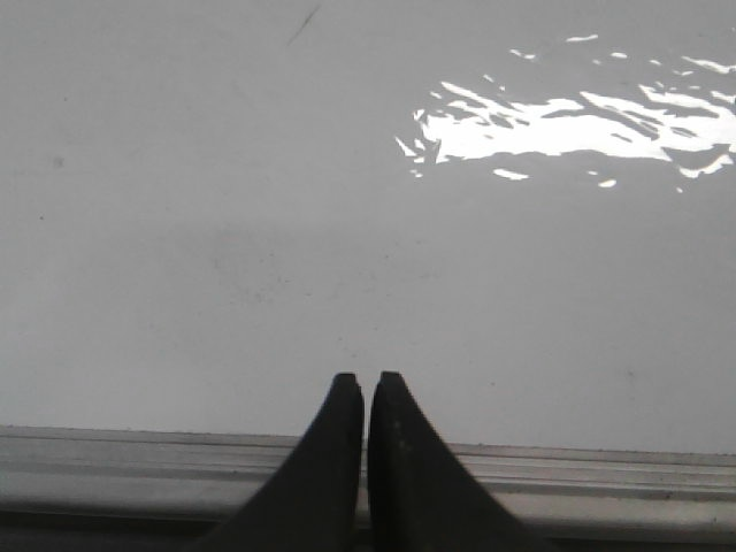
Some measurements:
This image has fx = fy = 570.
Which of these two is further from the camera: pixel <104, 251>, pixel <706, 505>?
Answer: Pixel <104, 251>.
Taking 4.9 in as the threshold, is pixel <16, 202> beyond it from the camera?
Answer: Yes.
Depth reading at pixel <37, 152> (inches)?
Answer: Around 6.8 in.
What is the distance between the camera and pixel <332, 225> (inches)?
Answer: Around 6.6 in.
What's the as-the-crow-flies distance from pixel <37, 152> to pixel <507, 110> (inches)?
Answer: Around 5.6 in.
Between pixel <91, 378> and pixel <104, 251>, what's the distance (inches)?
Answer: Around 1.4 in.
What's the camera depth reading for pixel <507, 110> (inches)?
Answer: Around 6.8 in.
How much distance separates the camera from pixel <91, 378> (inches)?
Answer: Around 6.3 in.
